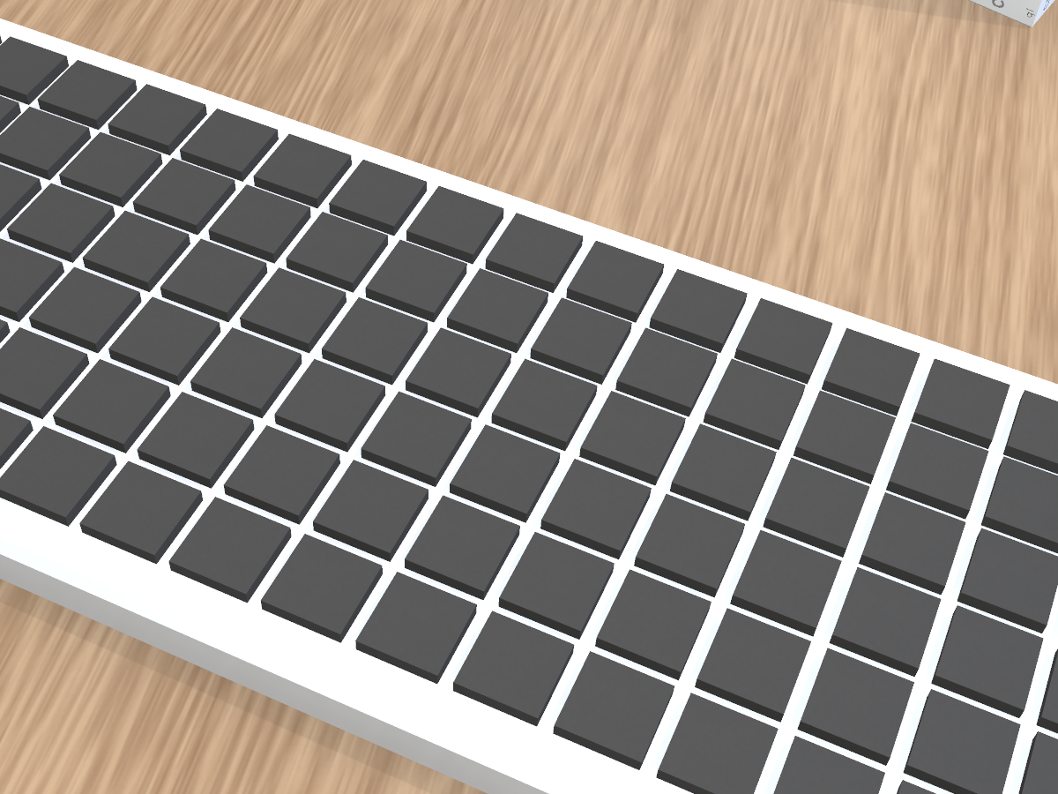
<question>quick check: the surface at x=597, y=177 or the surface at x=826, y=496 closer to cam?</question>
<answer>The surface at x=826, y=496</answer>
<question>quick check: the surface at x=505, y=194 or the surface at x=175, y=612 closer to cam?</question>
<answer>The surface at x=175, y=612</answer>
<question>quick check: the surface at x=607, y=430 or the surface at x=815, y=143 closer to cam?</question>
<answer>The surface at x=607, y=430</answer>
